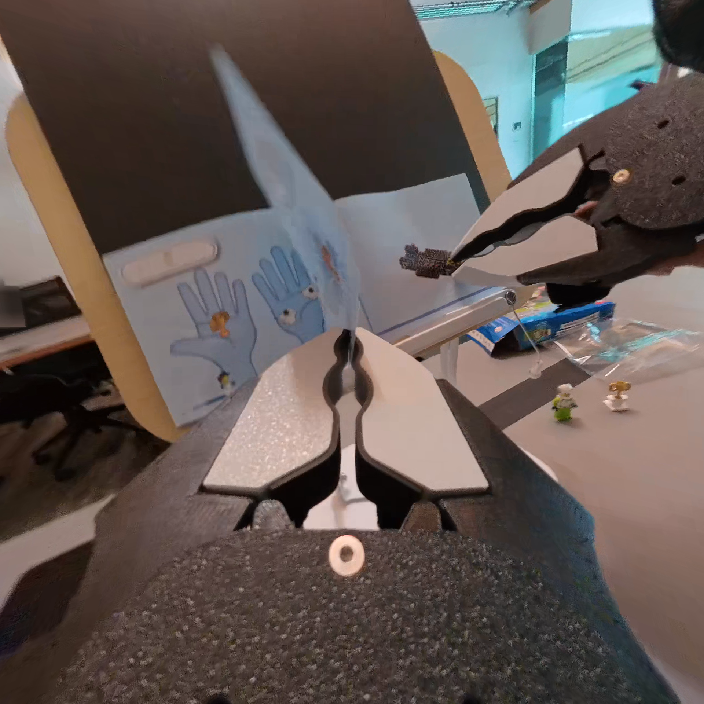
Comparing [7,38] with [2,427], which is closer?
[7,38]

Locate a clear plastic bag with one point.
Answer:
[648,346]

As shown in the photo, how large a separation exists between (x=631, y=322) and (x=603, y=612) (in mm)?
548

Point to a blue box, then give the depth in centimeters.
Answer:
(545, 331), 45.7 centimeters

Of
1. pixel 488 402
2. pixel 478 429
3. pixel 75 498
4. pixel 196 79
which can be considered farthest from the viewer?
pixel 75 498

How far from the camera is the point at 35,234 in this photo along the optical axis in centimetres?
306.9

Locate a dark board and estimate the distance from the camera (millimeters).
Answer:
(190, 114), 179 millimeters

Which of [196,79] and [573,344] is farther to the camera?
[573,344]

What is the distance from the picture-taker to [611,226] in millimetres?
151

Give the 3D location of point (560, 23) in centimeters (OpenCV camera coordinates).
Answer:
(293.9, -462.2, 415.8)

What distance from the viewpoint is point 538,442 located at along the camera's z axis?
1.024 feet

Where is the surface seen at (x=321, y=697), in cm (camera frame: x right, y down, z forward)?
(-0.4, 4.2, 3.6)

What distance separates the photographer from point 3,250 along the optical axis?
301.4 centimetres

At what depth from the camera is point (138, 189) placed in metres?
0.17

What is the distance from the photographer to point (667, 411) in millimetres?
311

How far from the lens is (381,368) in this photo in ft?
0.33

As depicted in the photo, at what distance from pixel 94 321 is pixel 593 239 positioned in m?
0.27

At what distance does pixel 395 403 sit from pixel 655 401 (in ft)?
1.33

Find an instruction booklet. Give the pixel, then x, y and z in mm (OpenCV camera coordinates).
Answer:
(403,228), at (38, -89, 214)

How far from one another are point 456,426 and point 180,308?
0.521 feet

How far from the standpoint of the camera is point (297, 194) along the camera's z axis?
0.348 feet
